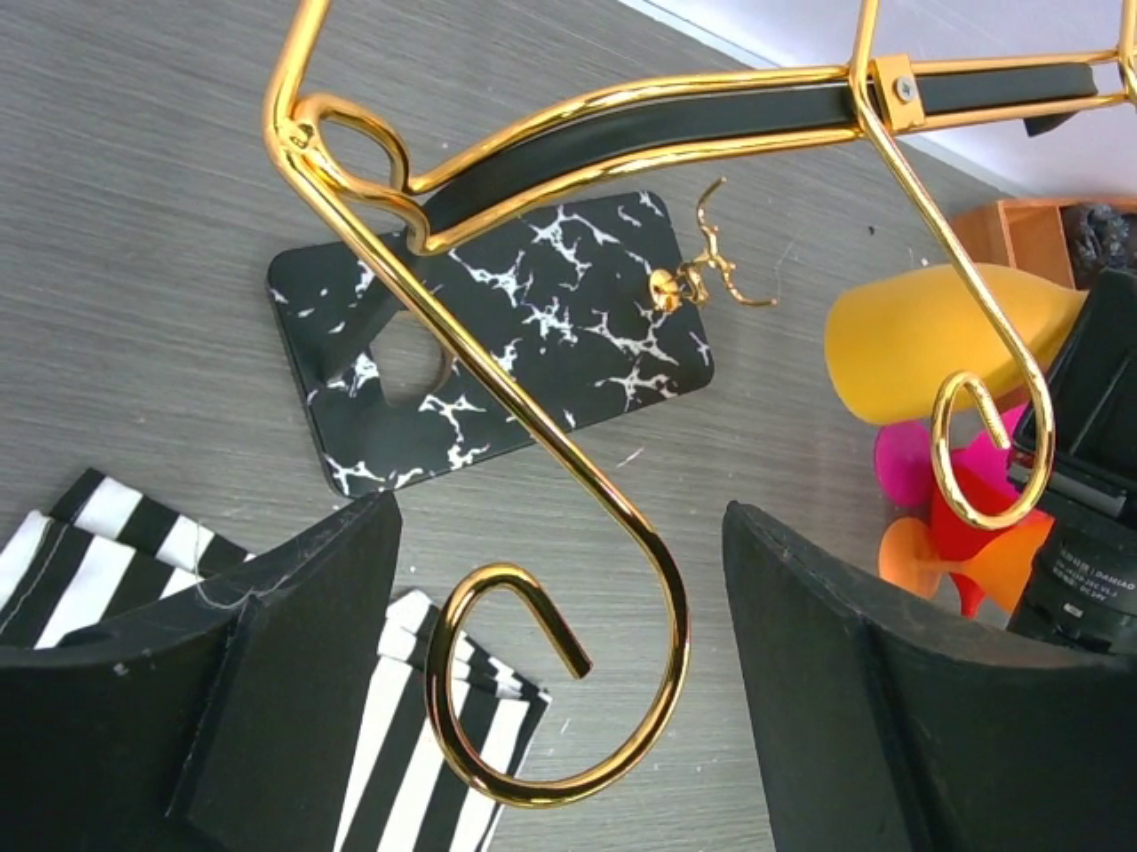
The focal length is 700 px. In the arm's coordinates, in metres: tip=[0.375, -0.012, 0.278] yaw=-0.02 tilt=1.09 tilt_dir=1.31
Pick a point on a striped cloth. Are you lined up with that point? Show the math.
Striped cloth: pixel (112, 551)
Spot straight below the gripper: (362, 521)
Error right in the image ≈ -0.116 m
Error up in the image ≈ -0.016 m
Image right, in the arm's axes = (cos(yaw), sin(yaw)) = (cos(-0.02), sin(-0.02)) = (1.000, -0.020)
Image up, in the arm's axes = (-sin(yaw), cos(yaw)) = (0.020, 1.000)
Move = error right × image right + error up × image up = -0.116 × (1.000, -0.020) + (-0.016) × (0.020, 1.000) = (-0.116, -0.014) m
Goal = tip + move = (0.375, -0.012) + (-0.116, -0.014) = (0.259, -0.026) m
Distance to move = √((-0.116)² + (-0.014)²) = 0.117 m
Lined up (within 0.02 m)? 0.117 ≥ 0.02, so no
